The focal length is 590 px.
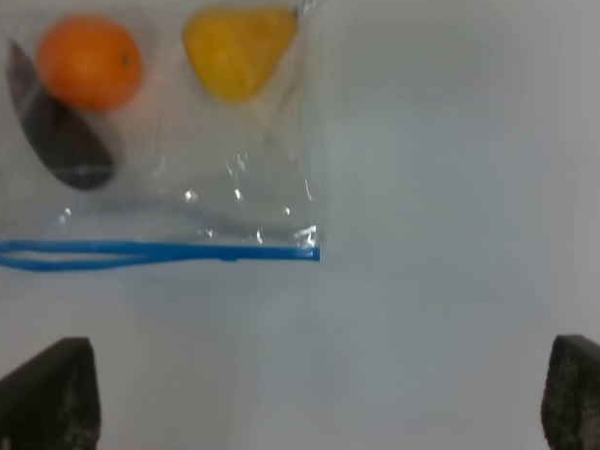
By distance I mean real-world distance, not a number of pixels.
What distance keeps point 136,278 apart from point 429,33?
28.6 centimetres

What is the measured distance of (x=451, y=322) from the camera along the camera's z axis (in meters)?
0.376

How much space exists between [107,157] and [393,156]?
0.225 m

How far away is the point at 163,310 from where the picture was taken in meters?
0.428

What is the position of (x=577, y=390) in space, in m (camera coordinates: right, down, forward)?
(0.050, 0.030, 0.108)

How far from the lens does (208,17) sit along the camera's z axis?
0.417 metres

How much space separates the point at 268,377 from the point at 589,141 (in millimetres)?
265

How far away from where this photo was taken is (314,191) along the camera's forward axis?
0.428 metres

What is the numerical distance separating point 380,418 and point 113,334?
201mm

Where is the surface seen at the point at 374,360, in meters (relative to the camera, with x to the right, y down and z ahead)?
(0.048, 0.088, 0.381)

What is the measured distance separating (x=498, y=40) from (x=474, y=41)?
1.6cm

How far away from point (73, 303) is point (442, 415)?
0.906ft

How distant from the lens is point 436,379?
0.368 metres

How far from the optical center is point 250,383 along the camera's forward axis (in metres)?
0.399

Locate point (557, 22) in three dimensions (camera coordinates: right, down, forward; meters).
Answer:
(0.184, -0.145, 0.424)

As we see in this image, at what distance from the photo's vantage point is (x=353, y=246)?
1.342 ft

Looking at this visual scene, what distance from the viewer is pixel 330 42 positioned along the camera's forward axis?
1.513 ft

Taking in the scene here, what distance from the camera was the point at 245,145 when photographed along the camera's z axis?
1.486ft
